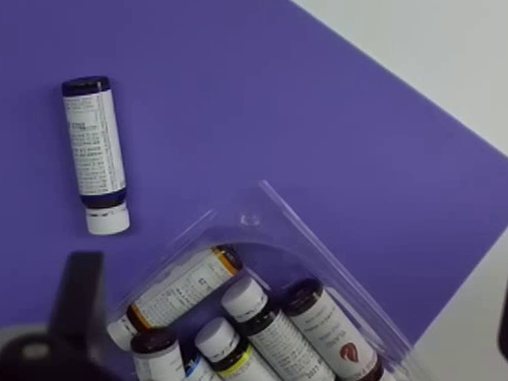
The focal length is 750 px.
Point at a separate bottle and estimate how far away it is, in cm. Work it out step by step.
Position in the image: (94, 148)
Edges: (84, 78), (110, 235)
Span in pixels = √((110 - 84)² + (235 - 78)²) = 159 px
Actual span ≈ 7.9 cm
Distance = focal length · actual span / span in pixels = 750 · 7.9 / 159 = 37.3 cm
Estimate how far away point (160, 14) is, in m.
0.373
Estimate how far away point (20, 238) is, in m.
0.403
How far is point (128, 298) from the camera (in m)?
0.409
